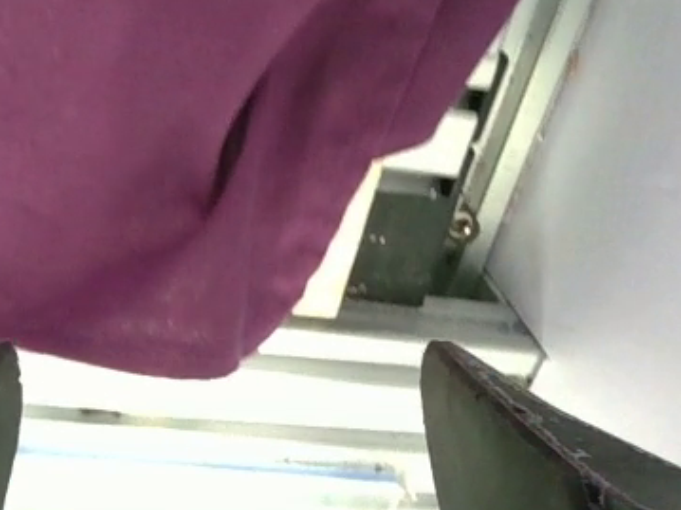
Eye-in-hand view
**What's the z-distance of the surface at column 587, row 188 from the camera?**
27.4 cm

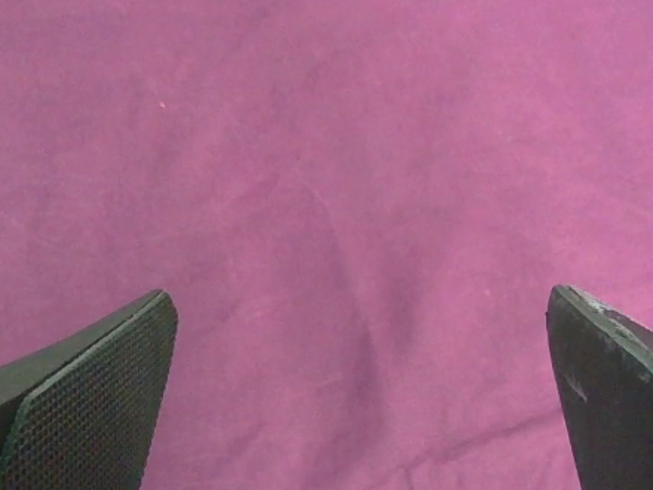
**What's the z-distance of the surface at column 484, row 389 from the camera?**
31.1 cm

